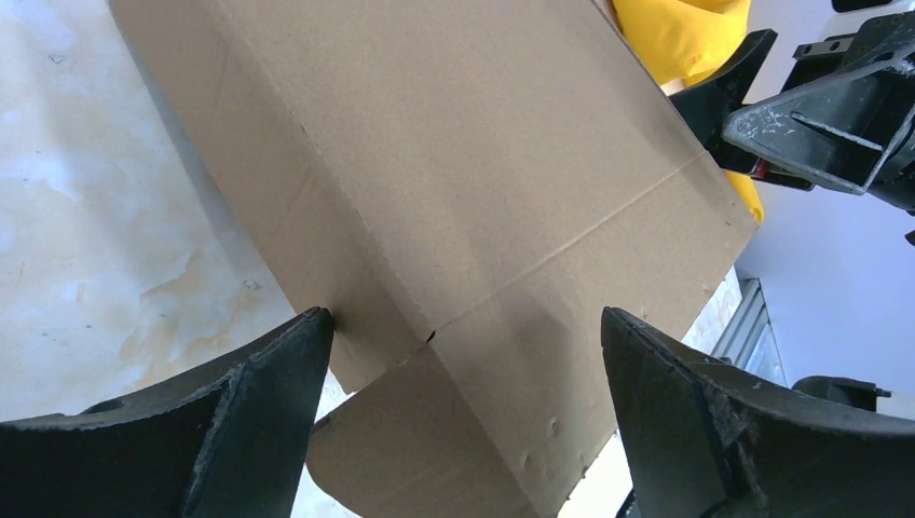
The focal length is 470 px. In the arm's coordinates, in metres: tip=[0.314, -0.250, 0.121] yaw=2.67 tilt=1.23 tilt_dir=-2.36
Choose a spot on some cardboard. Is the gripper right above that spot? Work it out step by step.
Cardboard: pixel (468, 177)
Going straight down, the gripper lands at: (465, 319)
Error right in the image: about -0.001 m
Error up in the image: about 0.048 m
Image right, in the arm's axes = (cos(yaw), sin(yaw)) = (cos(2.67), sin(2.67)) = (-0.891, 0.454)
Image up, in the arm's axes = (-sin(yaw), cos(yaw)) = (-0.454, -0.891)
Move = error right * image right + error up * image up = -0.001 * (-0.891, 0.454) + 0.048 * (-0.454, -0.891) = (-0.021, -0.043) m
Target = tip + move = (0.314, -0.250) + (-0.021, -0.043) = (0.293, -0.293) m
Distance to move = sqrt((-0.021)^2 + (-0.043)^2) = 0.048 m
Lined up (within 0.02 m)? 0.048 >= 0.02, so no
